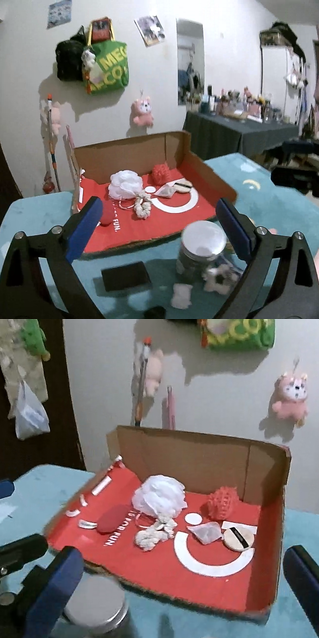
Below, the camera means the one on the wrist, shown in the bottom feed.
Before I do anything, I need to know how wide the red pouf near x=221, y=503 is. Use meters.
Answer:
I'd estimate 0.054 meters.
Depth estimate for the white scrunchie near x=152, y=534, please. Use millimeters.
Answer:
Approximately 385 millimeters.
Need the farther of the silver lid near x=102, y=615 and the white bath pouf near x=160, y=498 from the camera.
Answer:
The white bath pouf is farther.
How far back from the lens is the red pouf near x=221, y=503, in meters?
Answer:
It's 0.413 meters away.
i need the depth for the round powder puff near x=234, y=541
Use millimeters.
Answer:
Its depth is about 392 millimeters.
